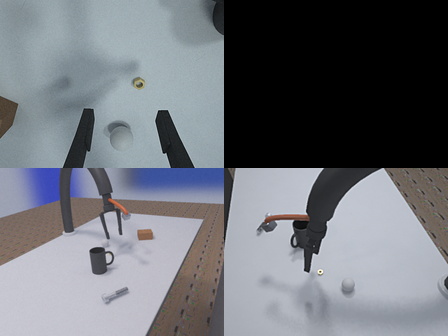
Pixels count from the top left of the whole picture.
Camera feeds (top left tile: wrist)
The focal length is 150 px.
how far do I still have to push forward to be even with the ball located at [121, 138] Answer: 4.0 cm.
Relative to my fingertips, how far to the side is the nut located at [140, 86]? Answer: 2.9 cm right.
